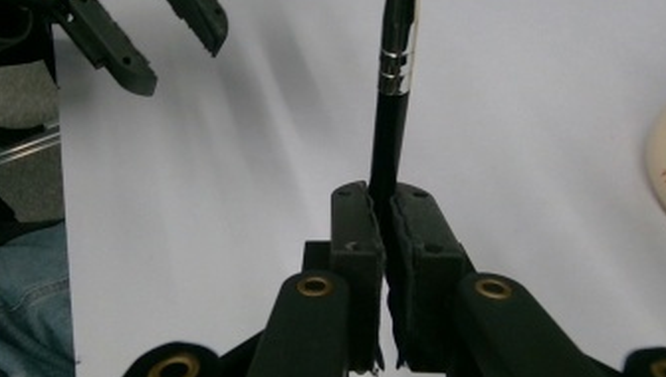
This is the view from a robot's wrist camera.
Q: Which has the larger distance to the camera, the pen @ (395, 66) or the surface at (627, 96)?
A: surface at (627, 96)
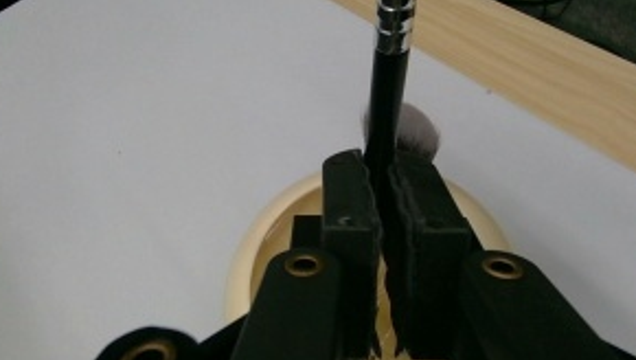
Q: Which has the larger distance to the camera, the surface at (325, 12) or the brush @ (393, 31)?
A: surface at (325, 12)
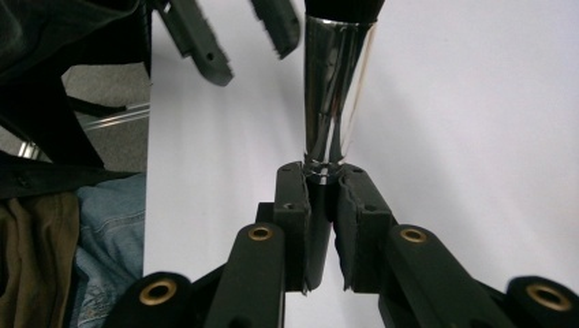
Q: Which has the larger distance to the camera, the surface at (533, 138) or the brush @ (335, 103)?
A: surface at (533, 138)
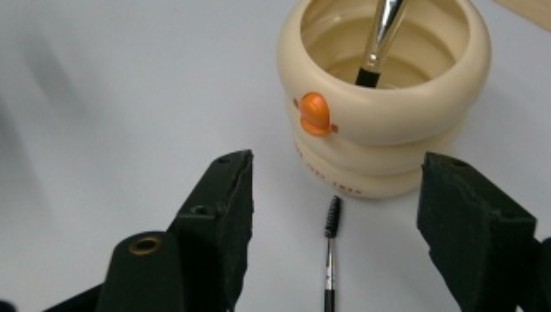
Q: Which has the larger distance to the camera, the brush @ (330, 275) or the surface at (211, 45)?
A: surface at (211, 45)
